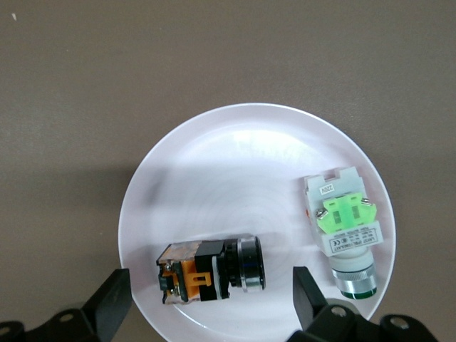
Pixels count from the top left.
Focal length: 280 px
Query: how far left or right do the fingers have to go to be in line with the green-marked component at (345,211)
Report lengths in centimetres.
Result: 8.2 cm right
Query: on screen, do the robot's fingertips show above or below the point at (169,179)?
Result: Below
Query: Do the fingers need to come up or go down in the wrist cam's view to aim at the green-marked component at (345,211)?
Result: Up
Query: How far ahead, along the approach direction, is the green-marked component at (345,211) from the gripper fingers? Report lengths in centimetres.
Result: Approx. 0.8 cm
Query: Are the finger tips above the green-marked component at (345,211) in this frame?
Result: No
